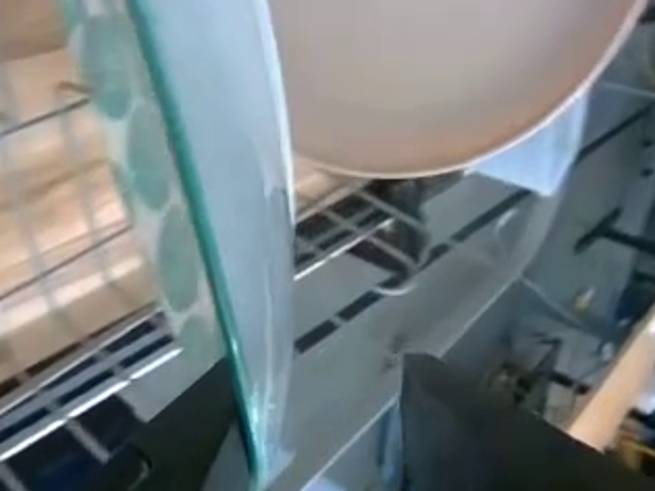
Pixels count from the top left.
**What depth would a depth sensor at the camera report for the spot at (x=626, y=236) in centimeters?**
About 413 cm

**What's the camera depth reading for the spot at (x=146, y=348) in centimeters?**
About 33 cm

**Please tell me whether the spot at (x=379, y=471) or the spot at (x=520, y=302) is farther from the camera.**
The spot at (x=520, y=302)

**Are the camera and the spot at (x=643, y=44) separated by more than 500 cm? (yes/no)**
No

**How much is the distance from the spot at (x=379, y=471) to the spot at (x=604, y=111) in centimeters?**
About 202 cm

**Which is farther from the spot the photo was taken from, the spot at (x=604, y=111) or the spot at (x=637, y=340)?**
The spot at (x=604, y=111)

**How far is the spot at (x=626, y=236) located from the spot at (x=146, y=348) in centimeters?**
About 422 cm

